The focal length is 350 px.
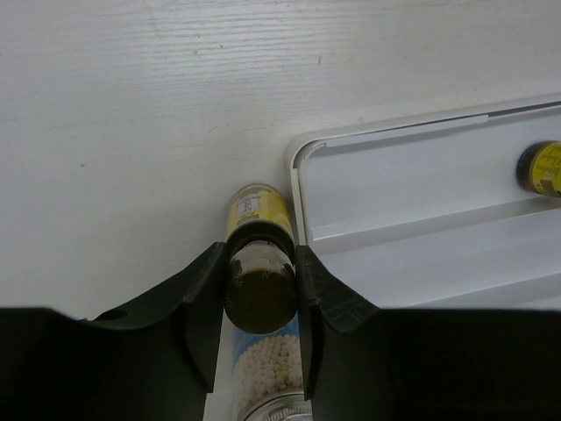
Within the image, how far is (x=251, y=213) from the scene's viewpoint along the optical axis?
17.8 centimetres

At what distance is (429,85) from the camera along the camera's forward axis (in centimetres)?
26.8

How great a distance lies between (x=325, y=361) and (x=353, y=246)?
0.226 m

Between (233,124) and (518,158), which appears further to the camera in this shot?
(518,158)

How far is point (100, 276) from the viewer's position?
275 millimetres

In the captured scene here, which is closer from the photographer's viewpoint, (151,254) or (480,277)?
(151,254)

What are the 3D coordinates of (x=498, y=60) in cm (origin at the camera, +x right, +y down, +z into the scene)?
(17.8, -12.1, 26.9)

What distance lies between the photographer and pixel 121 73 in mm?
240

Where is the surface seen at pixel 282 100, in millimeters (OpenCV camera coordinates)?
(7, -85, 258)

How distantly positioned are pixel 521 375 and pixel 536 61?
0.336 meters

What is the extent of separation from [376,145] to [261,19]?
12.5 cm

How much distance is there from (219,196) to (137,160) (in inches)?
2.62

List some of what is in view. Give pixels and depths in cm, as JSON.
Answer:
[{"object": "slim dark-amber bottle", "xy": [256, 263], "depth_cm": 12.9}, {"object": "white blue-label bottle", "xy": [267, 368], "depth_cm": 17.9}, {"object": "white stepped tray", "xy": [421, 175], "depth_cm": 28.0}]

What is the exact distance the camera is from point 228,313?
0.129 meters

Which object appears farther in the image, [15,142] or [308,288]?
[15,142]

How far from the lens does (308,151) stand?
22.3 cm

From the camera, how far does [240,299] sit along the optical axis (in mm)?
126

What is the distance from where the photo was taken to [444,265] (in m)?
0.305
